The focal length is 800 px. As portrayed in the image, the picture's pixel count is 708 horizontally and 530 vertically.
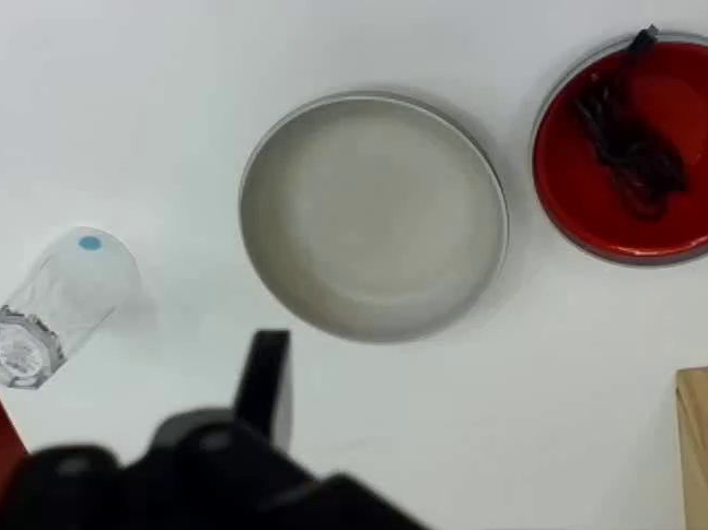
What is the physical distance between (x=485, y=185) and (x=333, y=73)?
0.500ft

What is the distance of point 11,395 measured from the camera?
2.859 feet

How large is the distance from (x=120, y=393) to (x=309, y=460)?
211mm

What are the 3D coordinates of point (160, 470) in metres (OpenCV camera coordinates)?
(-0.028, 0.030, 0.115)

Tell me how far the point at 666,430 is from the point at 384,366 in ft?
0.900

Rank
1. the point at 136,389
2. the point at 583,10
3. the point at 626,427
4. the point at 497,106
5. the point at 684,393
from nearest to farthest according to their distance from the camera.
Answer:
the point at 583,10 < the point at 497,106 < the point at 684,393 < the point at 626,427 < the point at 136,389

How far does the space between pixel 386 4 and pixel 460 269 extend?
0.225 m

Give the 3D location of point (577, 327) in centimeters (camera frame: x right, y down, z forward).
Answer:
(20.2, 5.7, 72.3)

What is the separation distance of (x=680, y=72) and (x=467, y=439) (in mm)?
405

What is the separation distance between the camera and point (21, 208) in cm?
75.8

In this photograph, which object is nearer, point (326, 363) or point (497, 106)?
point (497, 106)

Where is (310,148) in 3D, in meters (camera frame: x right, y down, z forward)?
(-0.036, -0.097, 0.669)

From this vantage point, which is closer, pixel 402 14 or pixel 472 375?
pixel 402 14

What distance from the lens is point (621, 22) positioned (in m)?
0.597

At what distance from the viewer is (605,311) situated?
0.711m

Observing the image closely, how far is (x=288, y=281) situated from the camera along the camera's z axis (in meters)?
0.703

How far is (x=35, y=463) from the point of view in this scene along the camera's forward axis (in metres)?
0.107

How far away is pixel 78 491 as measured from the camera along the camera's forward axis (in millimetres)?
103

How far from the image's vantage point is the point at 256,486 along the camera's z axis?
0.341ft

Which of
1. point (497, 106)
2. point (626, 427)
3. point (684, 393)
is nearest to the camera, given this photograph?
point (497, 106)

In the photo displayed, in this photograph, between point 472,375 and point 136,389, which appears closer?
point 472,375

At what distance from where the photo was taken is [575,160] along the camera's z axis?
0.603 metres

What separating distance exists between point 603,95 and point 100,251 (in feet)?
1.506
